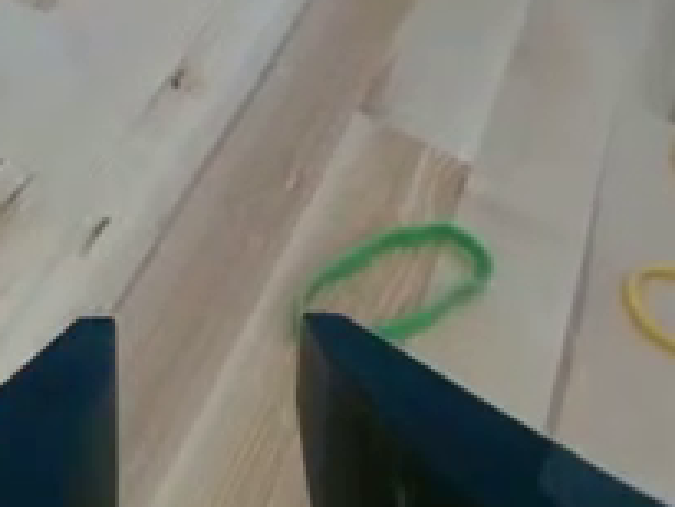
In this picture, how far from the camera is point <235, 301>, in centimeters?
Point <235, 301> sits about 31.2 centimeters away.

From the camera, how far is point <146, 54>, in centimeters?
36.5 centimeters.

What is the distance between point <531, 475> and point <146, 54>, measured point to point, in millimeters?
Around 311 millimeters.

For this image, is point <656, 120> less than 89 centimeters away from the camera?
Yes.

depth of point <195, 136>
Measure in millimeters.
349 millimeters, roughly.

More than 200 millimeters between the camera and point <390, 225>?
Yes.

